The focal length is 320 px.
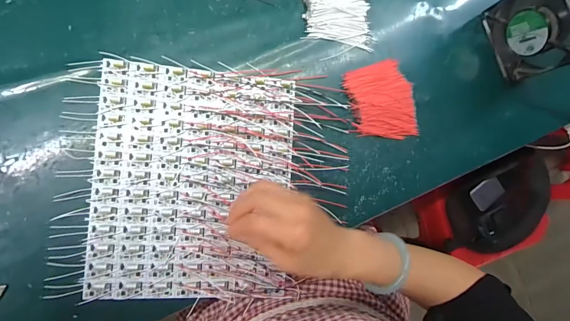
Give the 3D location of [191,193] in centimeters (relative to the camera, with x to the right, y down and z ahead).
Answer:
(-12.0, 4.2, 41.3)

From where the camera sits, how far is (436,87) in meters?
0.491

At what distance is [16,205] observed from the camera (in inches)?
15.12

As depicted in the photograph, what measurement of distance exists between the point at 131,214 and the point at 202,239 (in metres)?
0.092

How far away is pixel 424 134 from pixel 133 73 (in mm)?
412

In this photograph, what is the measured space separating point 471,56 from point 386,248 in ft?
1.176

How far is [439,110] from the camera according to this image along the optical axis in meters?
0.489

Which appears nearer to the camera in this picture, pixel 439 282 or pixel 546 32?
pixel 439 282

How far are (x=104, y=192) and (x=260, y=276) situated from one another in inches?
8.71

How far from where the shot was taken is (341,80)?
1.519ft

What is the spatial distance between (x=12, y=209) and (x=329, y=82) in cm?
43.0

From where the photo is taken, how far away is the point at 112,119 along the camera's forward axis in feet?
1.311

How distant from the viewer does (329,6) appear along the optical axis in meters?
0.448

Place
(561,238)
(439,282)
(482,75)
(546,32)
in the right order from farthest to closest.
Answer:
(561,238) → (482,75) → (546,32) → (439,282)

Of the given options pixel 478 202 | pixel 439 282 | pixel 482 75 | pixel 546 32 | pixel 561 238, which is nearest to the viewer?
pixel 439 282

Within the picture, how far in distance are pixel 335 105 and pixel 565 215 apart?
1628 mm

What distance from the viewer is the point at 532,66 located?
0.481m

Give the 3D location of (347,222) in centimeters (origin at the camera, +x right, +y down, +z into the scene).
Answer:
(8.7, 8.6, 44.9)

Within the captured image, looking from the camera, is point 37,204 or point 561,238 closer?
point 37,204

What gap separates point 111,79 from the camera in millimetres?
401

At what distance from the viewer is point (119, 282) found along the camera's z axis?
0.395m

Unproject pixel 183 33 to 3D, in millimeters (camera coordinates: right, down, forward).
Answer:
(-133, -167, 425)

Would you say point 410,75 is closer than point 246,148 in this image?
No
